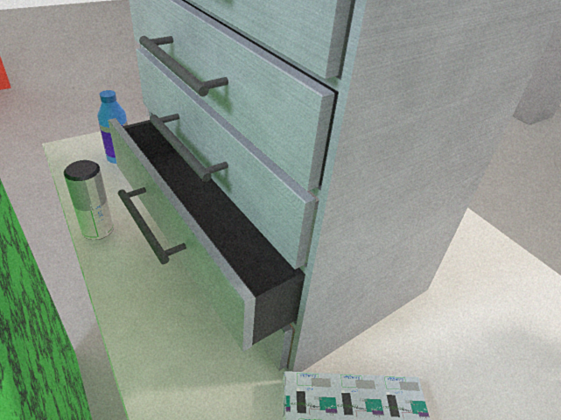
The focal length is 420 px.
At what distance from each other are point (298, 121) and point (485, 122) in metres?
0.235

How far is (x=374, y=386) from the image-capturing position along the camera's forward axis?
1.729 ft

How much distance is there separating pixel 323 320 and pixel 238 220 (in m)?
0.192

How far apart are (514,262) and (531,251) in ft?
4.630

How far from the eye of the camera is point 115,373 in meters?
0.538

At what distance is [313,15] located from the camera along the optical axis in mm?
275

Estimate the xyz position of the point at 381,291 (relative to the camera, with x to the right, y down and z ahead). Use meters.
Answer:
(0.132, 0.107, 0.564)

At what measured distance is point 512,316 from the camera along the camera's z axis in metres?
0.663

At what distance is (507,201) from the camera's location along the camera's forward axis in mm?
2222

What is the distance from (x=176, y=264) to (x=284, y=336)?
0.258 m

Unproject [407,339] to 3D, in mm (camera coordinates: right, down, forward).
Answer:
(181, 184, 616)

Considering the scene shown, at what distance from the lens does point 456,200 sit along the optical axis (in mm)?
532

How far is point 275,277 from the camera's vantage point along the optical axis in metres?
0.535

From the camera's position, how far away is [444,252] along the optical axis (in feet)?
2.048

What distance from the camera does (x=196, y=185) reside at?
0.661m

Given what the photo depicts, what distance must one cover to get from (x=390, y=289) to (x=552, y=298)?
310 millimetres

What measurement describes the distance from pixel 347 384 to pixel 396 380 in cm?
6.4

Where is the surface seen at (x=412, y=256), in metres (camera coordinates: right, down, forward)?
(0.171, 0.061, 0.557)
